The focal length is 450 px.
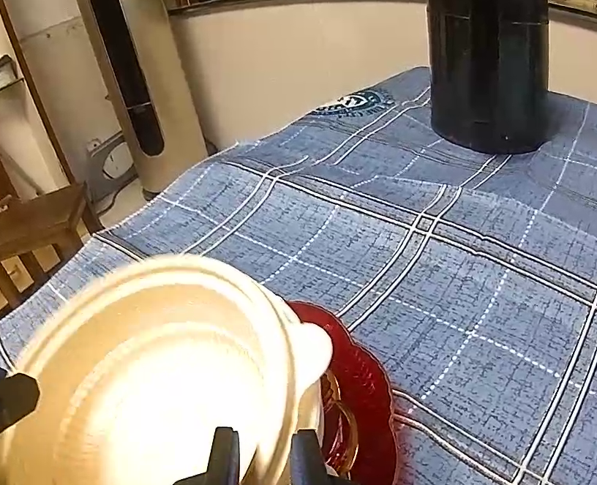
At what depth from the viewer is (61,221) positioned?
3.846ft

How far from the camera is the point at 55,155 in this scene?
186.0 cm

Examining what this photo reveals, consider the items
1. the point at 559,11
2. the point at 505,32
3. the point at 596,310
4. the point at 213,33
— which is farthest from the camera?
the point at 213,33

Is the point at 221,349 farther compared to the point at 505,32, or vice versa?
the point at 505,32

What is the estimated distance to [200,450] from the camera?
0.155 meters

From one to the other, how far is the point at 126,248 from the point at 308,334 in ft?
1.066

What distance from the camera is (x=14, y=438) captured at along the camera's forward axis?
15.2 cm

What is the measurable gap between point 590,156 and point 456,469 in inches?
17.43

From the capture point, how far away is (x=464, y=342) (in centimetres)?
29.1

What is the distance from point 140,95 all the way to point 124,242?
1.674 m

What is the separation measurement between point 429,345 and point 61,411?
0.232m

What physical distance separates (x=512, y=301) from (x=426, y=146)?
0.262m

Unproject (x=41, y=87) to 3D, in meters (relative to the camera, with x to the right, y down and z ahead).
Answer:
(-1.155, -0.777, 1.768)

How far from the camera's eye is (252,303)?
15.5 centimetres

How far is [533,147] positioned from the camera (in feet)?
1.582

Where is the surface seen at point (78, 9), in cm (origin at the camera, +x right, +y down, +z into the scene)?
(-96.8, -114.1, 172.1)

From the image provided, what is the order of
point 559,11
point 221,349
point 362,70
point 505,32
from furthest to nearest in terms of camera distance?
point 362,70, point 559,11, point 505,32, point 221,349

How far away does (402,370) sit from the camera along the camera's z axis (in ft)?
0.913

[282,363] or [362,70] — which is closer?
[282,363]

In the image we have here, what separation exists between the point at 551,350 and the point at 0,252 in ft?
4.605

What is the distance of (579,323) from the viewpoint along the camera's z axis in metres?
0.279

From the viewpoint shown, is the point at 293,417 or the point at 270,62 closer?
the point at 293,417

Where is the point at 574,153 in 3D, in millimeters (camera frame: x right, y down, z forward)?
(341, -123, 477)
